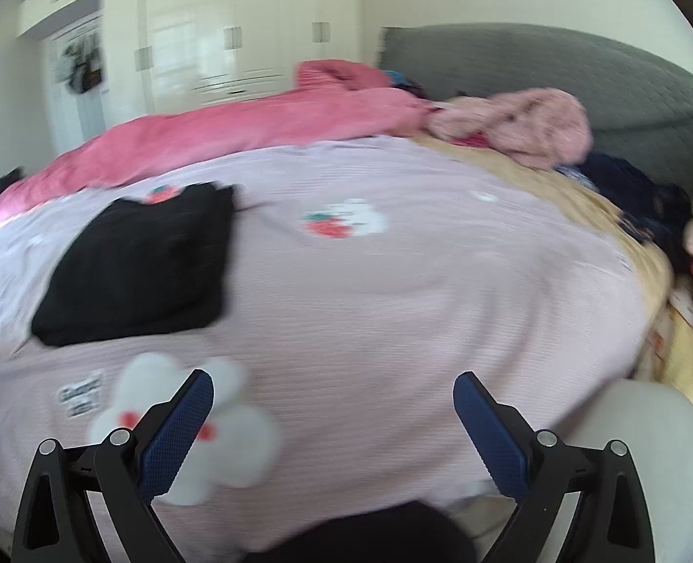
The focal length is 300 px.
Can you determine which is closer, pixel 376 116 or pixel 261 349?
pixel 261 349

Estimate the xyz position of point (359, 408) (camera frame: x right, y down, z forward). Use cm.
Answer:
(0.7, 7.0, 15.5)

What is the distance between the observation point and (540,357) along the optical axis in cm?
17.4

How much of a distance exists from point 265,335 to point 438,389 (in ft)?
0.36

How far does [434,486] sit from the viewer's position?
122 millimetres

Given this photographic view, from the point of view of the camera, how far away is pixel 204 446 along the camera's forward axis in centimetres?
13.2

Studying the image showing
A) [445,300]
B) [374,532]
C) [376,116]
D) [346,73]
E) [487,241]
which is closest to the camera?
[374,532]

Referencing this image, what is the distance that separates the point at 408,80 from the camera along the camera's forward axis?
130.1 centimetres

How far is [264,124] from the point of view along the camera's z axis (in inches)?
21.05

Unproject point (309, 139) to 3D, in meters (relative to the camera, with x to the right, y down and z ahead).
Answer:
(-0.077, -0.304, 0.583)

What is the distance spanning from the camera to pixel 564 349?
0.18 meters

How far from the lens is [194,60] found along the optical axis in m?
1.79

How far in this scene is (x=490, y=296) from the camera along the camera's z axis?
223 mm

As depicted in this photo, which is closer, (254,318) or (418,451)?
(418,451)

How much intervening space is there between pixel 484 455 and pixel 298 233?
0.909 ft

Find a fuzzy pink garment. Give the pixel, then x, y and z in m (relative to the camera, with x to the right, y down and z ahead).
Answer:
(526, 123), at (0.520, -0.456, 0.654)

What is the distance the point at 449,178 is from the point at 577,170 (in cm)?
60.6

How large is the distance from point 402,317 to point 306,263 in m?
0.11

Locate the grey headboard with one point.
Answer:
(555, 64)
